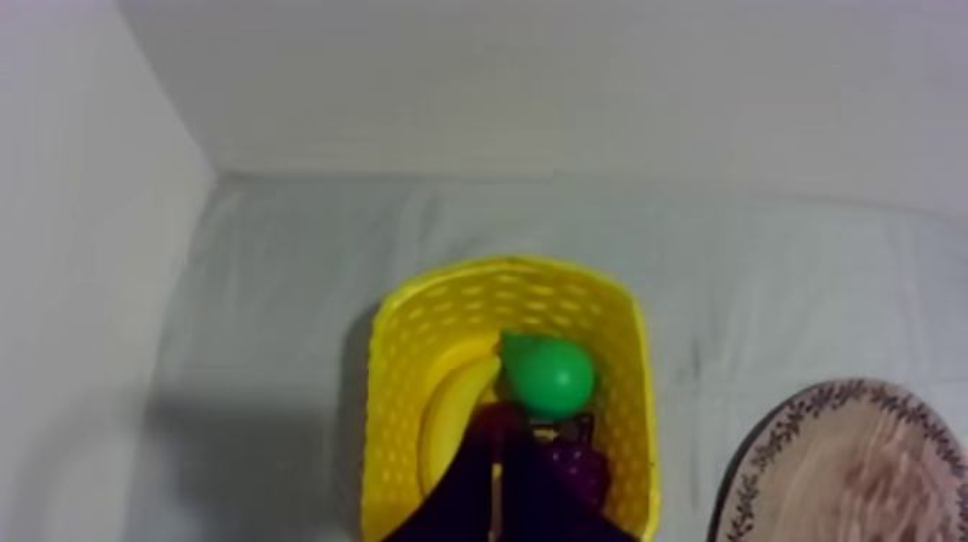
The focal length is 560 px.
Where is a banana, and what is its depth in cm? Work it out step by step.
Position in the image: (465, 384)
Opposite edges: (419, 469), (479, 359)
Apparent size = √((479 - 419)² + (469 - 359)²) = 125 px
Actual size ≈ 10.1 cm
Distance from the camera = focal length × actual size / apparent size = 560 × 10.1 / 125 = 45.2 cm
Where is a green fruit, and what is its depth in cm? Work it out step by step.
Position in the image: (549, 369)
Opposite edges: (504, 371), (593, 384)
Apparent size = √((593 - 504)² + (384 - 371)²) = 90 px
Actual size ≈ 6.7 cm
Distance from the camera = focal length × actual size / apparent size = 560 × 6.7 / 90 = 41.7 cm
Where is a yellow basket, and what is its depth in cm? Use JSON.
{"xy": [529, 294], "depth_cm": 41.2}
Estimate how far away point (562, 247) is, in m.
0.506
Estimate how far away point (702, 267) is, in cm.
49.6
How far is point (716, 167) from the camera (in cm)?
50.7
